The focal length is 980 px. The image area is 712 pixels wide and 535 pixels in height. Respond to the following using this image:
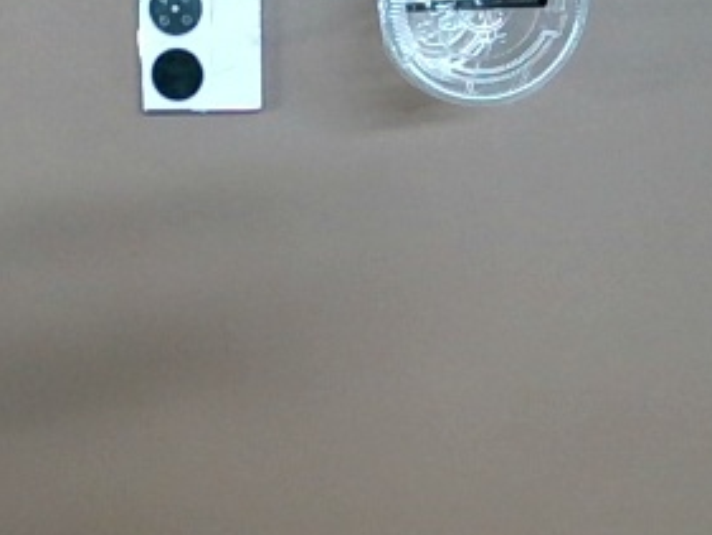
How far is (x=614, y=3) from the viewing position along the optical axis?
1.981ft

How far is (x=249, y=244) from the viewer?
2.047 feet

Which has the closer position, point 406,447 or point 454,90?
point 454,90

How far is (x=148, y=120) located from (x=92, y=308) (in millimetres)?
128

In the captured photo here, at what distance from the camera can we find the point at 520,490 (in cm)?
67.7

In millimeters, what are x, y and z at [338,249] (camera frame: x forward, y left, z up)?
(629, 13, 12)

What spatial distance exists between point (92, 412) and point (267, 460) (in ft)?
0.396

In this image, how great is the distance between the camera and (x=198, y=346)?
2.091 ft

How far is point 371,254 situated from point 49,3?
25.5 cm

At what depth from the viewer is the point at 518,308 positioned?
0.646 metres

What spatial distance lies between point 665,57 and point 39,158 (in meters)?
0.392

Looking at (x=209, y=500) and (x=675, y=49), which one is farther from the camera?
(x=209, y=500)

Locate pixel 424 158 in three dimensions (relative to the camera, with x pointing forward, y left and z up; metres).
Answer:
(0.619, -0.041, 0.069)

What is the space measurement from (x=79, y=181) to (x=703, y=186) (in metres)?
0.391

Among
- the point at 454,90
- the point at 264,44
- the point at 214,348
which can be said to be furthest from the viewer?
the point at 214,348

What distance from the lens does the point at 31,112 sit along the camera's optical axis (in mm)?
594

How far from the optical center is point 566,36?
473 mm

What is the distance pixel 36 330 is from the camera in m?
0.628

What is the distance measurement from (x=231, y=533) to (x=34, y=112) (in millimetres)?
310

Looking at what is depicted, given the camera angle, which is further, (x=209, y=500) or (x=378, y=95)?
(x=209, y=500)

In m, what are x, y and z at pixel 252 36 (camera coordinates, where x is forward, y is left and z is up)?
(0.589, 0.064, 0.141)

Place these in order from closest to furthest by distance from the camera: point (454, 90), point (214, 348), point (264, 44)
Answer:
1. point (454, 90)
2. point (264, 44)
3. point (214, 348)

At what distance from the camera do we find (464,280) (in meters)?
0.639
